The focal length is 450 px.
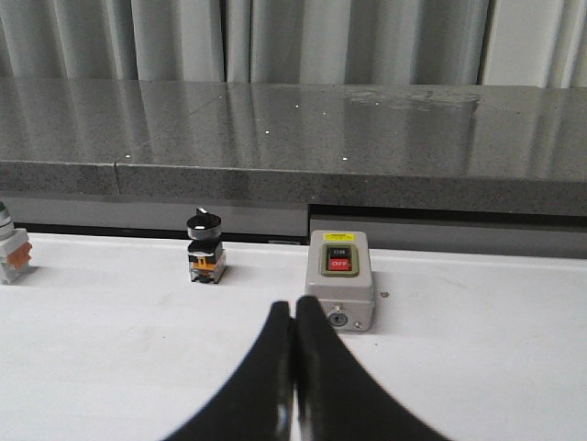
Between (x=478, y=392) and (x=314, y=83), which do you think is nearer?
(x=478, y=392)

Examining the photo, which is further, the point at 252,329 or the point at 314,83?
the point at 314,83

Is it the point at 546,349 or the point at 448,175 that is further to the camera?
the point at 448,175

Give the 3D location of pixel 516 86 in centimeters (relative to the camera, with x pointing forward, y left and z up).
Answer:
(101.5, -50.4, 27.3)

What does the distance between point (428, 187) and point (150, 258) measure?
31.7cm

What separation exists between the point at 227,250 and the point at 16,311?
21.5 centimetres

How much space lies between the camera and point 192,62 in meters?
1.08

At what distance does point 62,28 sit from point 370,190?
95.3 cm

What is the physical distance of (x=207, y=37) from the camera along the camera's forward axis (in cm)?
103.6

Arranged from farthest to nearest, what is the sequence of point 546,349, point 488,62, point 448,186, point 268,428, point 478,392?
1. point 488,62
2. point 448,186
3. point 546,349
4. point 478,392
5. point 268,428

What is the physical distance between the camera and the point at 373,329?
0.40m

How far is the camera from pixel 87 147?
579 mm

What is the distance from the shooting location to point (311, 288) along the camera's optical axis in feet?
1.25

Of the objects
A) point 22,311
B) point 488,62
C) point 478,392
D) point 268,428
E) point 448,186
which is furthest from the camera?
point 488,62

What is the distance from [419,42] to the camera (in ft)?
3.36

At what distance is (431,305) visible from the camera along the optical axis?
43.2cm

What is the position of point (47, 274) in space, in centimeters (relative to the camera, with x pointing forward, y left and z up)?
(48.3, 25.8, -6.8)

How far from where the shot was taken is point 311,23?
3.482ft

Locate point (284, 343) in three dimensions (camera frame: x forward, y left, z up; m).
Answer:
(0.089, 0.001, -0.026)

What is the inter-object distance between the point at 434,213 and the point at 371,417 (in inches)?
18.65

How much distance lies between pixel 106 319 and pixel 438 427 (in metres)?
0.29

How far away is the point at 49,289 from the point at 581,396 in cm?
47.5

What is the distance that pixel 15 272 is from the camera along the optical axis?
46.8 cm
